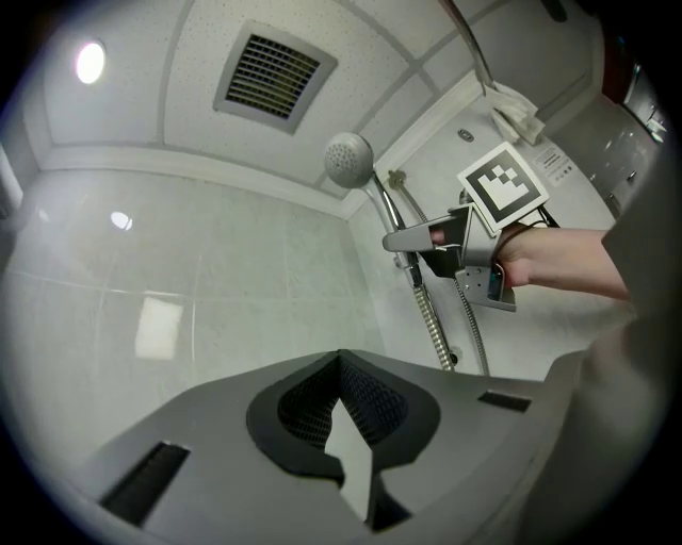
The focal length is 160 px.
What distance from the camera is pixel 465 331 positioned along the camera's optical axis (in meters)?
0.345

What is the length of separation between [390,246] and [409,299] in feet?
1.139

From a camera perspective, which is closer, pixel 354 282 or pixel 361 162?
pixel 361 162

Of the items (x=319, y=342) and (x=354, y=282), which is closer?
(x=319, y=342)

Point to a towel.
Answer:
[516, 108]

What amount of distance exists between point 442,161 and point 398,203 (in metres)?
0.214

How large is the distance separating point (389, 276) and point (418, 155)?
18.07 inches

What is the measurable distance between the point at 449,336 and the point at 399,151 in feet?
2.136

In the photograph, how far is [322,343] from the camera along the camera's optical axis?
422 millimetres

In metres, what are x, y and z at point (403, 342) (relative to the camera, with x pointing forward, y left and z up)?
(0.492, -0.219, -0.243)

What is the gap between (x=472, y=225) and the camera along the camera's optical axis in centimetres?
12.2

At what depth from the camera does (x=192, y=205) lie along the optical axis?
14.06 inches

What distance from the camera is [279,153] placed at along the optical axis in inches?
18.32

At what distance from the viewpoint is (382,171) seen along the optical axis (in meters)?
0.580

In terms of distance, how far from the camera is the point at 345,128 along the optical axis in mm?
430

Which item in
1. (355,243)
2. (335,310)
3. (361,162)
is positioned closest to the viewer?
(361,162)

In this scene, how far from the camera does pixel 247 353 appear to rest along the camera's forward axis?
30.6cm

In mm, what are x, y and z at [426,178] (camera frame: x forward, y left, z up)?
(461, -299, 309)
